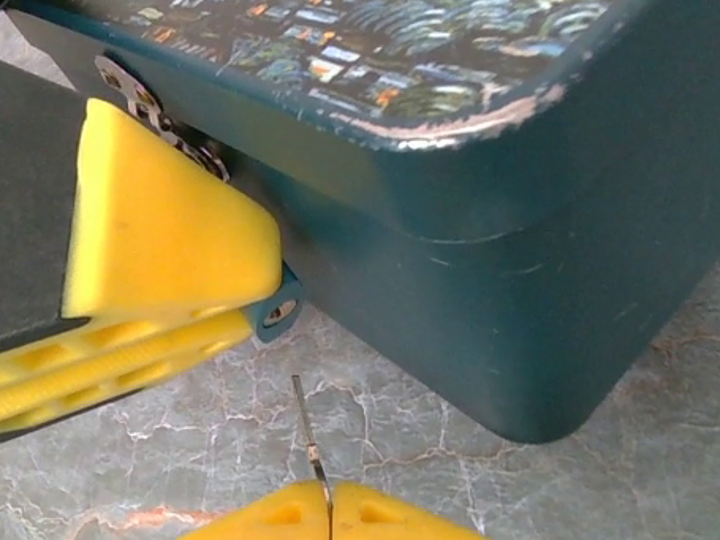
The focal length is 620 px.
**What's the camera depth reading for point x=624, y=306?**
0.103 m from the camera.

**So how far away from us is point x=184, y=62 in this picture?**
I'd estimate 0.093 m.

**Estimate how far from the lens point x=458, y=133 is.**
Looks like 0.062 m.

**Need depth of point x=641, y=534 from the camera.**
Estimated at 0.134 m.

